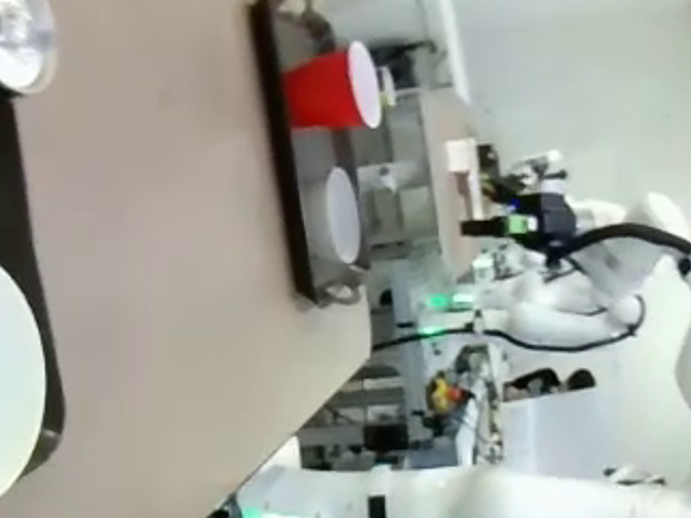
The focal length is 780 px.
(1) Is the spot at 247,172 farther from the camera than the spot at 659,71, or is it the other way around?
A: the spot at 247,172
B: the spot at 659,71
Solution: B
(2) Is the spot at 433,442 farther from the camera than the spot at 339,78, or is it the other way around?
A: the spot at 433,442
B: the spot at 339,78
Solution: A
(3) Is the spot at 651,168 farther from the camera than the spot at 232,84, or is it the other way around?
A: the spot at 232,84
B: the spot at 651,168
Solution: B
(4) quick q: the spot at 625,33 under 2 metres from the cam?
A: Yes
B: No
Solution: B
